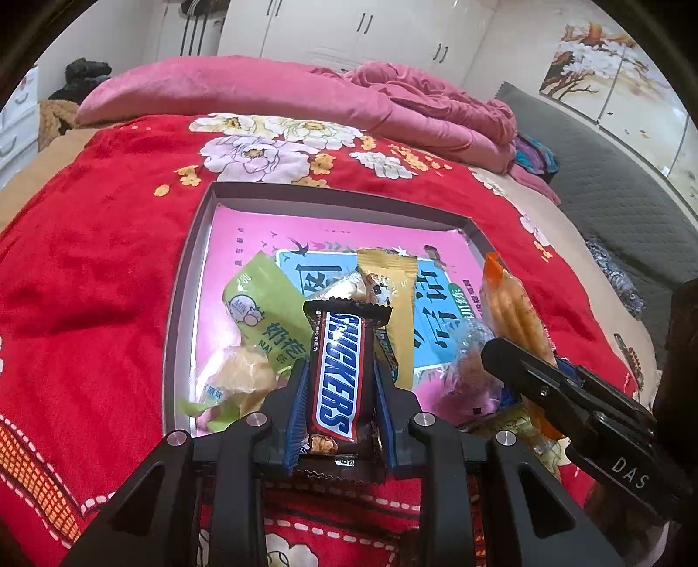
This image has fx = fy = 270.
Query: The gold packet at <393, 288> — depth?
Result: About 0.148 metres
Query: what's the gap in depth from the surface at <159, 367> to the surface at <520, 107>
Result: About 1.130 metres
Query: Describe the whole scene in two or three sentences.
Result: A black gripper holds a wrapped chocolate bar above an open box of packaged snacks. The box rests on a bed covered with a red floral blanket, with pink bedding piled at the far side. White cupboards and a grey padded headboard can be seen around the bed.
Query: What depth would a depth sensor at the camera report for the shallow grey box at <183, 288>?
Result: About 0.148 metres
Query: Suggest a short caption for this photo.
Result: Gripper holding a snack over a bed
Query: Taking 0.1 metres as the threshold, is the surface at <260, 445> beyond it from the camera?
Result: No
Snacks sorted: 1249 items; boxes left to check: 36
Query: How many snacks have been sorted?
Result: 1249 items
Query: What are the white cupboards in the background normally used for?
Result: They are used for storing clothes and household items.
